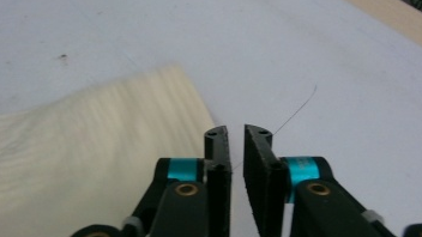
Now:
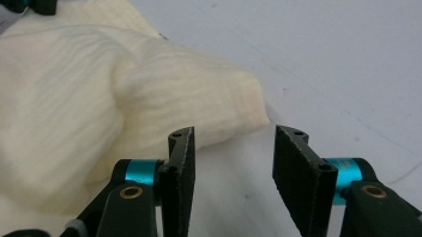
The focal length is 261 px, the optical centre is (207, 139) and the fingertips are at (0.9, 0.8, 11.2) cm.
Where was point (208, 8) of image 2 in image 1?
[94, 16]
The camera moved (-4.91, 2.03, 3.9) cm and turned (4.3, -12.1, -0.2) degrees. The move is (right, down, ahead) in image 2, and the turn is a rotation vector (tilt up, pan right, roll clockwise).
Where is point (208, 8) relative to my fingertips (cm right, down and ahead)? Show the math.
Same point in image 1: (94, 16)
Lens distortion: small
Without the rotation = (94, 16) rotated by (-4.3, 12.1, 0.2) degrees = (158, 46)
Disparity in x = 158 - 208 = -50 px
Pixels from centre = 158 - 207 = -49 px
Depth = (focal length * move right - pixels from centre * move ahead) / disparity = (261 * (-4.91) - (-49) * 3.9) / (-50) = (-1281.51 - (-191.1)) / (-50) = -1090.41 / (-50) = 21.8 cm
Right of the camera = (x - centre x) * depth / focal length = (208 - 207) * 21.8 / 261 = 0.1 cm
Down from the camera = (y - centre y) * depth / focal length = (8 - 139) * 21.8 / 261 = -10.9 cm
From the fingertips = (right, down, depth) - fingertips = (0.1, -10.9, 21.8) - (0.9, 0.8, 11.2) = (-0.8, -11.7, 10.6) cm
Would closing now pinch that exact spot? no
